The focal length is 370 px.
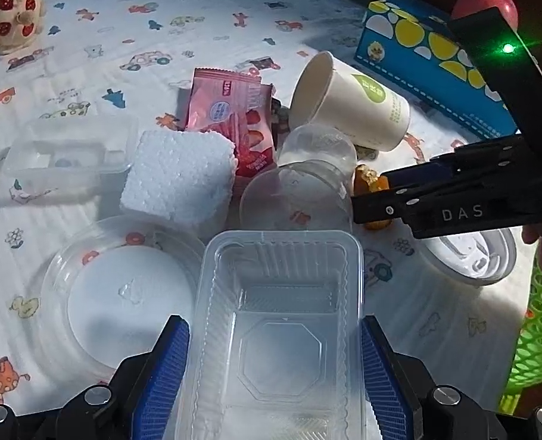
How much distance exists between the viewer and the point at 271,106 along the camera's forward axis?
297mm

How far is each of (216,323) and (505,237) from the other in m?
0.242

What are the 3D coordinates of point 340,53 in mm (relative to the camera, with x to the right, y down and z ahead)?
(88, -212, 428)

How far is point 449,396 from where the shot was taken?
0.232ft

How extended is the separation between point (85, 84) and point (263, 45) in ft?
0.690

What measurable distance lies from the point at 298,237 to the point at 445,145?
0.907 ft

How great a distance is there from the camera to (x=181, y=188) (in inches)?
8.06

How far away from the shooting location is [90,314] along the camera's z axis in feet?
0.568

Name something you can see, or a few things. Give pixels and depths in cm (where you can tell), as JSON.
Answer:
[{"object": "paper cup", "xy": [351, 102], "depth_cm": 25.6}, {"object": "round clear lid", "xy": [125, 289]}, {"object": "clear plastic tray", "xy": [277, 352]}]

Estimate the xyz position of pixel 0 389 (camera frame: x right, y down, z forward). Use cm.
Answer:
(-13.7, 8.4, 13.3)

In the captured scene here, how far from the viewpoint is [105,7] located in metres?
0.403

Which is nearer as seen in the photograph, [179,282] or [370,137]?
[179,282]

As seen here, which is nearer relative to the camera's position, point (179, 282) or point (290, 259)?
point (290, 259)

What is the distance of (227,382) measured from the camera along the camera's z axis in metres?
0.133

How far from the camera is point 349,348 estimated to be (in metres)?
0.120

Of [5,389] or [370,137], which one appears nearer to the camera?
[5,389]

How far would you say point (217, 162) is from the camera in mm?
213

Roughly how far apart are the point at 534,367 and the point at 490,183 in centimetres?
33.5
